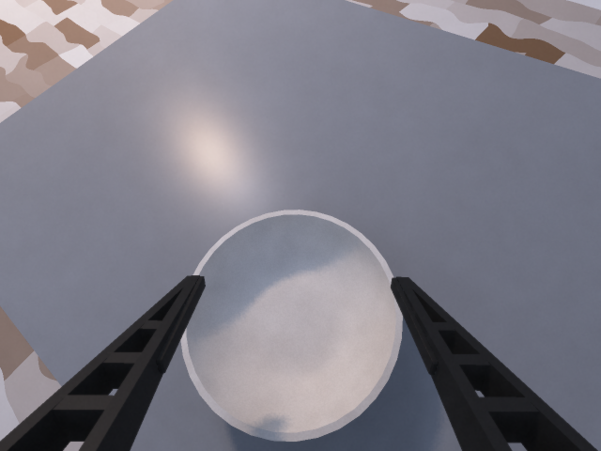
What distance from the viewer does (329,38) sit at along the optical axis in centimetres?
27.7

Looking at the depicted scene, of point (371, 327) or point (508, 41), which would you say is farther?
point (508, 41)

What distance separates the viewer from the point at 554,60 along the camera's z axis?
0.782 feet

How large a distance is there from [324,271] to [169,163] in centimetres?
14.8

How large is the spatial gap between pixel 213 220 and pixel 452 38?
258 millimetres

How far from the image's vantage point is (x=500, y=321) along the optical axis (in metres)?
0.158

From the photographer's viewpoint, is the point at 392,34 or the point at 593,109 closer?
the point at 593,109

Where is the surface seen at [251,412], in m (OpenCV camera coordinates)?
(-0.022, 0.084, 0.133)

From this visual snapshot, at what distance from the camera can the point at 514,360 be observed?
15.0cm

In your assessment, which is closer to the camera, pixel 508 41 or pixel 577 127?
pixel 577 127

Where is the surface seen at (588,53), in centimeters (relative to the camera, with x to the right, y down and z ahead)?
(23.2, -13.9, 23.8)

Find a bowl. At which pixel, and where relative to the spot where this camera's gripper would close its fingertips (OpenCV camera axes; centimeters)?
(292,326), offset (-0.4, 3.4, 4.6)

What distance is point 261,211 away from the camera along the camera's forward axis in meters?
0.202

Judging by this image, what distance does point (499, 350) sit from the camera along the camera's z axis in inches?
6.01

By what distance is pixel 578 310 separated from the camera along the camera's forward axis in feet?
0.516

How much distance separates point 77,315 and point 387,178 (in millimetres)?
217

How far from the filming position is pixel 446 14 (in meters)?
0.277

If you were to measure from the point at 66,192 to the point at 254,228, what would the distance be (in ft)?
0.542
